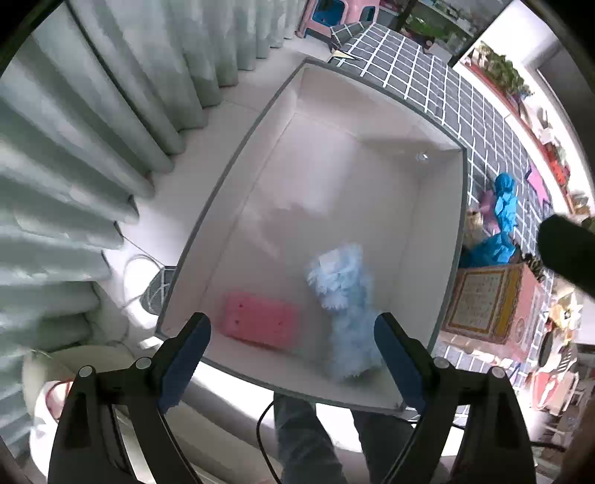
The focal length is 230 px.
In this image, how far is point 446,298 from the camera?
6.27 inches

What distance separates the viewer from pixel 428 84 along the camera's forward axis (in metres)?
0.31

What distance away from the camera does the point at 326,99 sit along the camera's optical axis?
8.65 inches

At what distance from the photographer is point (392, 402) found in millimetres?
153

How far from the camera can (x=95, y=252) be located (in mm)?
644

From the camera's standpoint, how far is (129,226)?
2.429ft

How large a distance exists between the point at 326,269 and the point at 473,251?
0.658 ft

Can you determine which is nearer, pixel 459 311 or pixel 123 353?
pixel 459 311

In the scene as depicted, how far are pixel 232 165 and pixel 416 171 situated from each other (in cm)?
24.7

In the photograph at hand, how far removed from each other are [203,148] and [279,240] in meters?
0.77

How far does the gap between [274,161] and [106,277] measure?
33.80 inches

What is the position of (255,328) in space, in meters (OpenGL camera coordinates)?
(-0.035, -0.071, -0.212)

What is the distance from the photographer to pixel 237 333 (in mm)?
208

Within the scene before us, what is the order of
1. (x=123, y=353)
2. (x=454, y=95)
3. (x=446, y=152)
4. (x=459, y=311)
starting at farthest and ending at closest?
1. (x=123, y=353)
2. (x=454, y=95)
3. (x=446, y=152)
4. (x=459, y=311)

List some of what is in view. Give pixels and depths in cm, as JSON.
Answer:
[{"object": "flat pink rectangular sponge", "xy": [260, 324], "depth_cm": 21.3}, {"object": "fluffy light-blue plush cloth", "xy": [346, 298], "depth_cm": 20.6}]

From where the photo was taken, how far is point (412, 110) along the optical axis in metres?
0.18

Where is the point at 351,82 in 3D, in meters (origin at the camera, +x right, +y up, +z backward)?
(0.061, 0.176, -0.181)

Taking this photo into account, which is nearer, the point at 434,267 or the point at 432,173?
the point at 434,267
